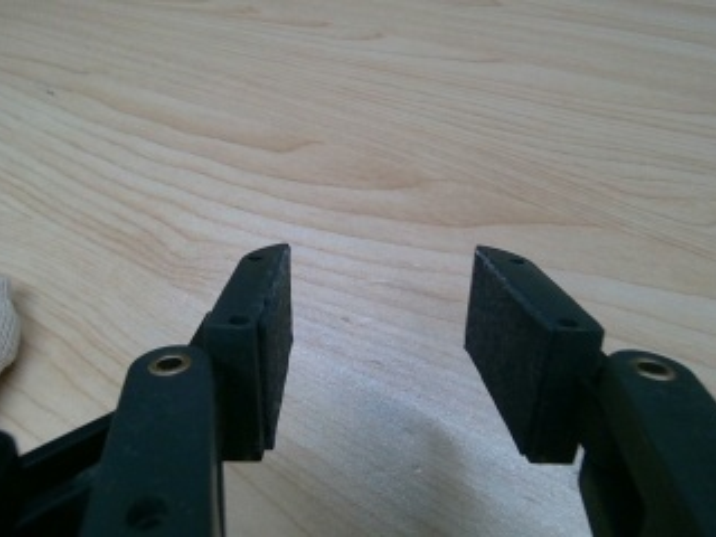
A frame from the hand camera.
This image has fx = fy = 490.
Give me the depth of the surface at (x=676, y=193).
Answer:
Somewhere near 7 in.
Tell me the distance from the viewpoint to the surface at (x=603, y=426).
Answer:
The camera is 3 in from the surface at (x=603, y=426).
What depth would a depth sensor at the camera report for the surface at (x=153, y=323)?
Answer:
Roughly 6 in.
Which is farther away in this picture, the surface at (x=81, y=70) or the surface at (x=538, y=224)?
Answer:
That would be the surface at (x=81, y=70).
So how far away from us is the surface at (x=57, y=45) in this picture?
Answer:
Roughly 10 in.
